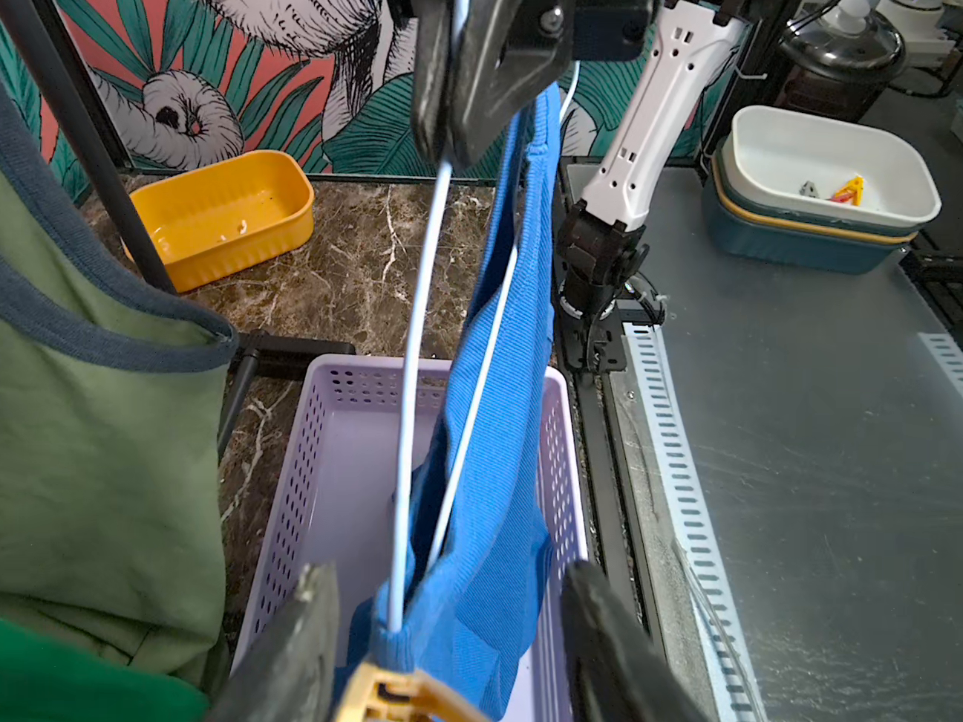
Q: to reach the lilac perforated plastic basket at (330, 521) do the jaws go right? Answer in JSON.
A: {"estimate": false}
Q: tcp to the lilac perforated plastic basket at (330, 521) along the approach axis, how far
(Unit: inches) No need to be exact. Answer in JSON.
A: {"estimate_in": 11}
